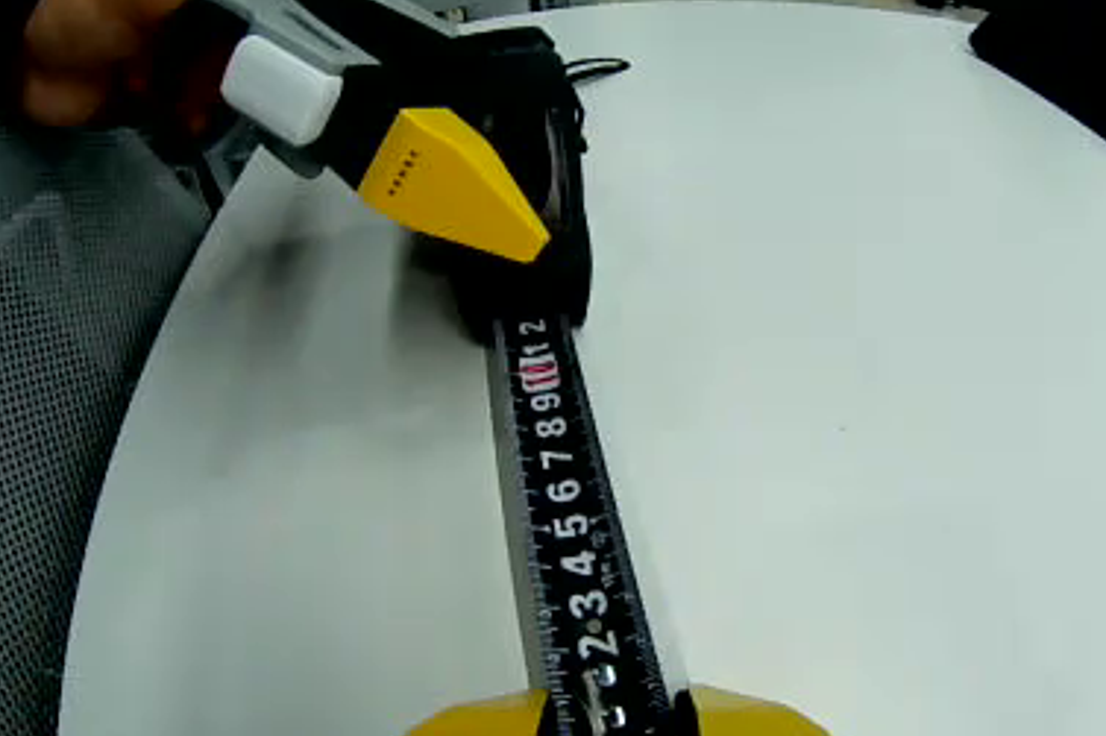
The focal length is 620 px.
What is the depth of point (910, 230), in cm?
23.3
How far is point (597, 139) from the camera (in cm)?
28.8
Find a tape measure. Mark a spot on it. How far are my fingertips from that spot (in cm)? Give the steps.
Where the fingertips would meet: at (614, 685), depth ≈ 12.5 cm
Tape measure: at (597, 664), depth ≈ 11.9 cm
Ahead = object depth - fingertip depth = 11.9 - 12.5 = -0.6 cm
Right of the fingertips ≈ -0.4 cm
Down from the fingertips ≈ -0.8 cm
Straight-line distance = sqrt(ahead^2 + right^2 + down^2) = sqrt((-0.6)^2 + (-0.4)^2 + (-0.8)^2) = 1.1 cm
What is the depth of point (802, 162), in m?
0.270
